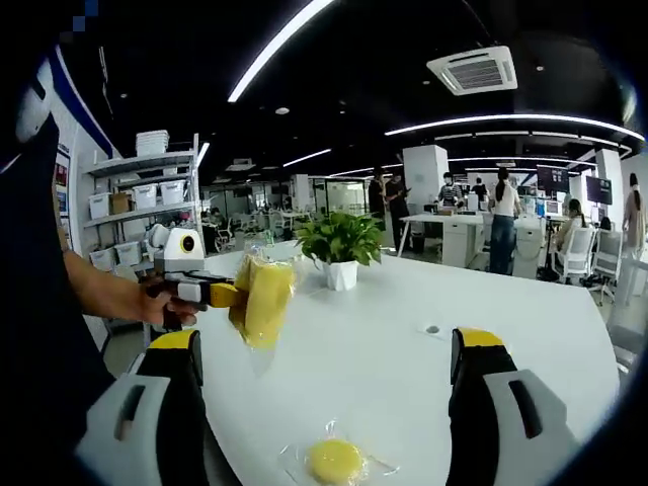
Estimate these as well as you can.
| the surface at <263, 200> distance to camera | 6.08 m |
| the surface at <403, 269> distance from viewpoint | 1.07 m |
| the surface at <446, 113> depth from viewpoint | 2.93 m |
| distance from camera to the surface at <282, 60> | 1.83 m |
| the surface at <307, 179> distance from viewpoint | 5.92 m |
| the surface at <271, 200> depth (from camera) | 6.15 m |
